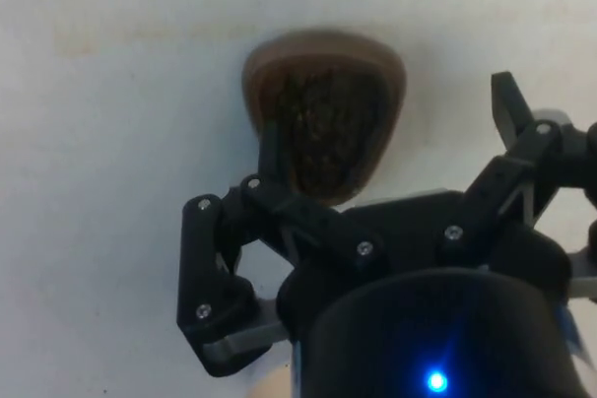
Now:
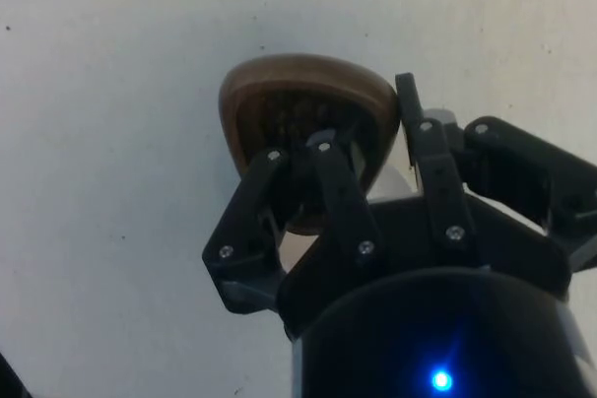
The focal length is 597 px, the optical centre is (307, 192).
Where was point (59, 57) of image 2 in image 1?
[43, 227]
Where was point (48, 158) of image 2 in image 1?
[23, 315]
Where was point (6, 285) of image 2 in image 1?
out of view
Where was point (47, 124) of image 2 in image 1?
[24, 285]
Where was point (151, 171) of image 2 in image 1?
[138, 333]
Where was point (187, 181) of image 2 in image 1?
[177, 343]
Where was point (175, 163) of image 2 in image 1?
[166, 326]
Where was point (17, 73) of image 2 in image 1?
out of view
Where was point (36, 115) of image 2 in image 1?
[13, 277]
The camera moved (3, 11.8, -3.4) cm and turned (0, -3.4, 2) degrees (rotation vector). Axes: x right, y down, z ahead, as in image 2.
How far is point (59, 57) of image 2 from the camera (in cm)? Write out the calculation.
In image 1: (43, 227)
Lens distortion: small
Corrected for the turn = (43, 227) rotated by (0, 3.4, -2) degrees = (86, 235)
Disparity in y = 235 - 57 = 178 px
Pixels from centre = 235 - 192 = 43 px
Depth = (focal length · move down - pixels from centre · move ahead) / disparity = (597 · 11.8 - 43 · (-3.4)) / 178 = (7044.6 - (-146.2)) / 178 = 7190.8 / 178 = 40.4 cm
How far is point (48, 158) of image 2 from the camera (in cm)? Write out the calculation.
In image 1: (23, 315)
Lens distortion: small
Corrected for the turn = (23, 315) rotated by (0, 3.4, -2) degrees = (70, 321)
Disparity in y = 321 - 158 = 163 px
Pixels from centre = 321 - 192 = 129 px
Depth = (focal length · move down - pixels from centre · move ahead) / disparity = (597 · 11.8 - 129 · (-3.4)) / 163 = (7044.6 - (-438.6)) / 163 = 7483.2 / 163 = 45.9 cm
